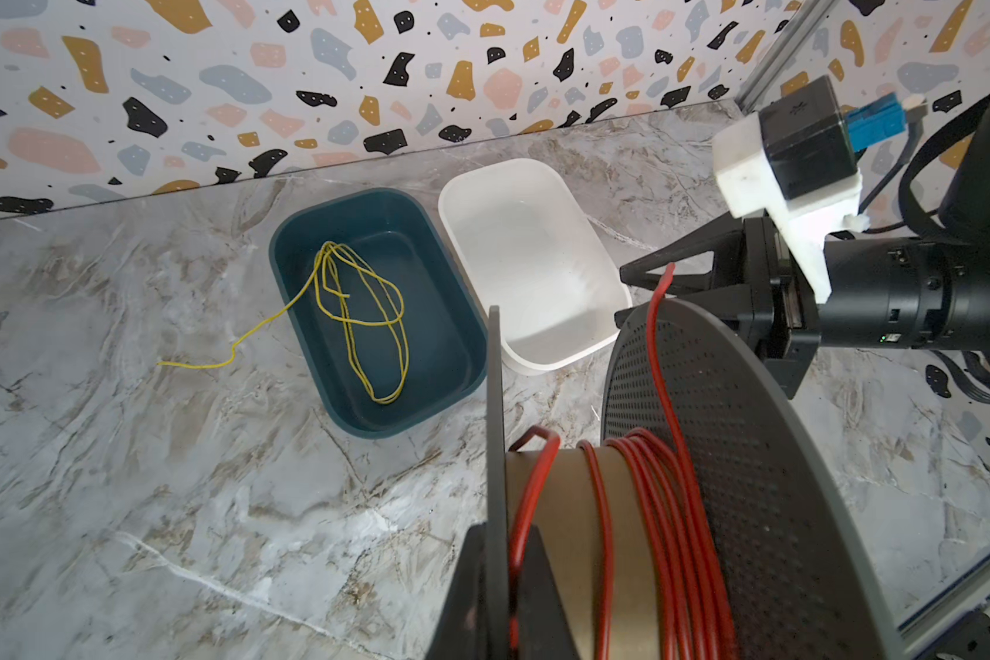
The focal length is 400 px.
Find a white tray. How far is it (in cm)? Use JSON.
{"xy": [537, 265], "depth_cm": 51.5}
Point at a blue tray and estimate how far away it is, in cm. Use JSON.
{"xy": [377, 221], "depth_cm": 46.9}
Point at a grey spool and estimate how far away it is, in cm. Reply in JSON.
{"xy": [803, 590], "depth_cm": 8.0}
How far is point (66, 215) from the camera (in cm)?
43.6
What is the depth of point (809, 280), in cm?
19.8
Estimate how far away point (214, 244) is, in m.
0.453
